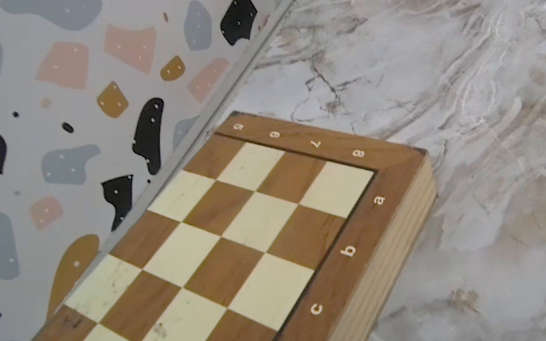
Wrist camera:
Q: is pixel 452,126 closer than 0.1 m to the camera
A: No.
Q: Which is the closer of the two, pixel 291,29 or pixel 96,309?
A: Pixel 96,309.
Q: Camera-to-pixel 197,259 range? No need to be exact.
A: About 0.20 m.
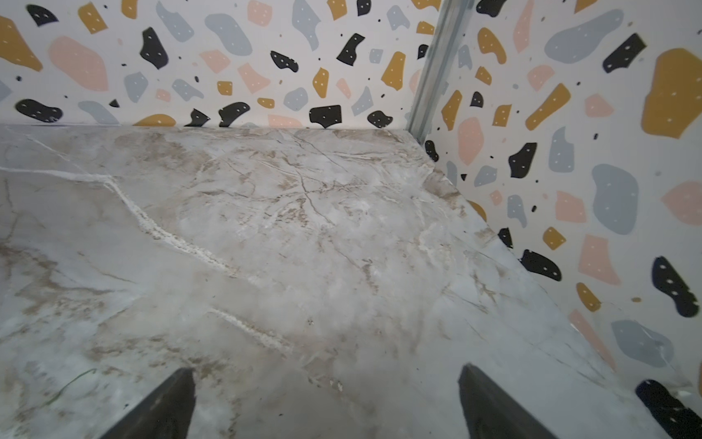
Q: is pixel 141,334 closer than 0.1 m to the camera
A: No.
Q: Which is the closer of the two, pixel 143,133 or pixel 120,351?
A: Pixel 120,351.
Q: Camera-to-pixel 472,433 range? No need to be exact.
A: About 0.09 m.
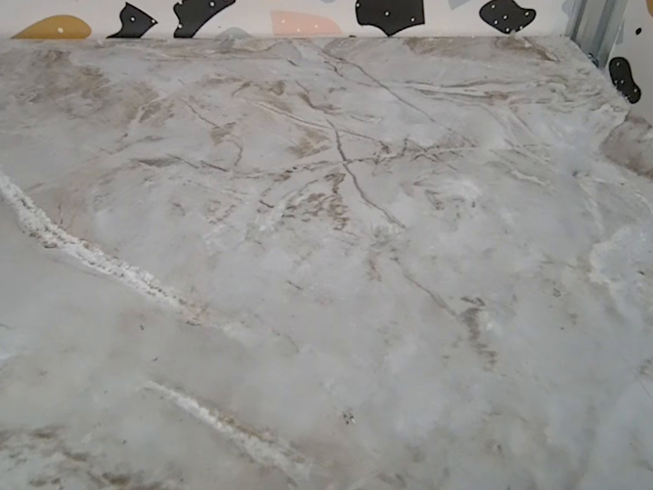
Q: is pixel 524,473 closer than 0.1 m to the camera
A: No.
Q: Which is the closer of the two, pixel 143,431 or pixel 385,90?
A: Pixel 143,431.
Q: Camera-to-pixel 163,405 range? No need to be exact.
A: About 0.23 m.
